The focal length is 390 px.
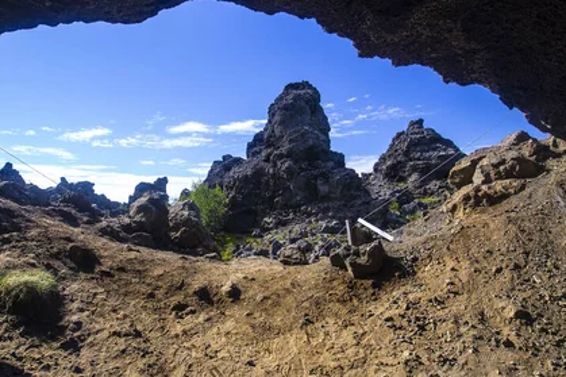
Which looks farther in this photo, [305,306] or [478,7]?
[305,306]

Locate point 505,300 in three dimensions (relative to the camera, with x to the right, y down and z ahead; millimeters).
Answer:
(3469, 1771, 6385)

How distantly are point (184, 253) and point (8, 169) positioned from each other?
10.0 metres

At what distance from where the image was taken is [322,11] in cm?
567

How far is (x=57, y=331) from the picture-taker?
6.35 m

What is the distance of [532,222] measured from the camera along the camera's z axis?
7926mm

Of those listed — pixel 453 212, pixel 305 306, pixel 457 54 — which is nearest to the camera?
pixel 457 54

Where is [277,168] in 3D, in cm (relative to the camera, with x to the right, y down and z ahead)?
(-55, -163, 3219)

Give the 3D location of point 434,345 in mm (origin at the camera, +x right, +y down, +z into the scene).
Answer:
(2228, 2342, 5955)

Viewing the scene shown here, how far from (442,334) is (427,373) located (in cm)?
89

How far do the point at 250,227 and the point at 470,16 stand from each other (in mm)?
27839

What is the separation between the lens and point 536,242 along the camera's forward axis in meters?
7.40

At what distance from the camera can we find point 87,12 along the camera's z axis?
227 inches

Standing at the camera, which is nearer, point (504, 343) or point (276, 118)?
point (504, 343)

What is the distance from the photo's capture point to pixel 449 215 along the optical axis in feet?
34.0

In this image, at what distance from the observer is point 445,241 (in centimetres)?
823

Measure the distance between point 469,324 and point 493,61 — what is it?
12.7 feet

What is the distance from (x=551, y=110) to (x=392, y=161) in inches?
1083

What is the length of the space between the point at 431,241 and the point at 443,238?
0.78 ft

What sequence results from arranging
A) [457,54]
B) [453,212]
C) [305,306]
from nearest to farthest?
1. [457,54]
2. [305,306]
3. [453,212]

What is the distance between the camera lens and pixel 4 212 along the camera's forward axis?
32.5 feet

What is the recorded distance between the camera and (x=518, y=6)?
4.72 meters
